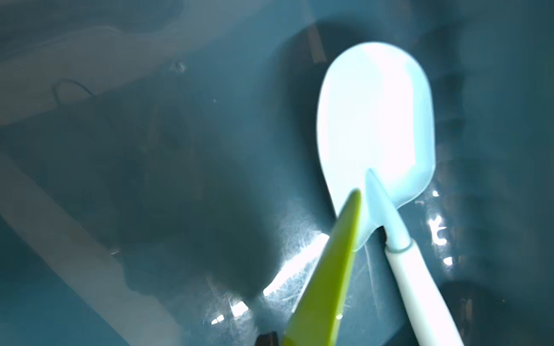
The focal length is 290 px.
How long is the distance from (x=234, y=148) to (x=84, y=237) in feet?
0.209

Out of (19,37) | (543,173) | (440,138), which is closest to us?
(19,37)

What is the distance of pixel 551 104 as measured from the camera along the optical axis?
11.1 cm

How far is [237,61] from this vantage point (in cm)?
11.7

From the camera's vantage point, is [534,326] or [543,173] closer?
[543,173]

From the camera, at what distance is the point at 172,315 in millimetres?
124

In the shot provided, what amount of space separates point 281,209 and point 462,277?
5.26 inches

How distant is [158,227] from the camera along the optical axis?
11.6cm

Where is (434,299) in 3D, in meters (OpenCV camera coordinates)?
(0.089, 0.067, 0.159)

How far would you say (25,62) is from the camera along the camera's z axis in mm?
94

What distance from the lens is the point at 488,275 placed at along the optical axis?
168 millimetres

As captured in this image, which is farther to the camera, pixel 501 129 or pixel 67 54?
pixel 501 129

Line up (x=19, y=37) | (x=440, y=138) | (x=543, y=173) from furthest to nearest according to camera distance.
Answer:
(x=440, y=138) > (x=543, y=173) > (x=19, y=37)

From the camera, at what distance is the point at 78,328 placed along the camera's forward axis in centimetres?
11.1

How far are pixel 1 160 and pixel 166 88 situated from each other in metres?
0.056

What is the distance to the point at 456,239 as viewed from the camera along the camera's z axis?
0.171 metres

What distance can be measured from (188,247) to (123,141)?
4.6 cm

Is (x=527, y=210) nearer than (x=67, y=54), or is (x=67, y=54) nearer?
(x=67, y=54)

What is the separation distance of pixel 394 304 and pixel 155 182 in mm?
151

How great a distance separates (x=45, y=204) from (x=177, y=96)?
5.8 centimetres

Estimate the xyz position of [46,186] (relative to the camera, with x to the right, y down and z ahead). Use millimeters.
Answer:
(-79, 5, 101)

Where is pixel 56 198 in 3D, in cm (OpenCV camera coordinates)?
(-7.7, 0.9, 10.3)

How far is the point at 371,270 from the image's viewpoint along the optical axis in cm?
16.1
